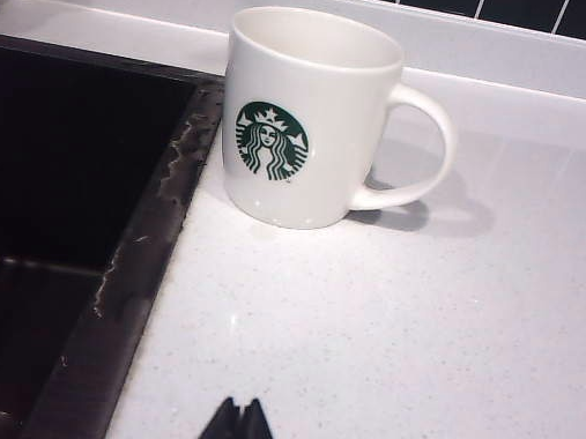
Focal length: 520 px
Turning the image 90 degrees clockwise, in which half would the black basin near <62, 154> land, top or bottom?
Answer: top
In a selfie-style mirrored version of this photo, is the black basin near <62, 154> on the left side?
Answer: no
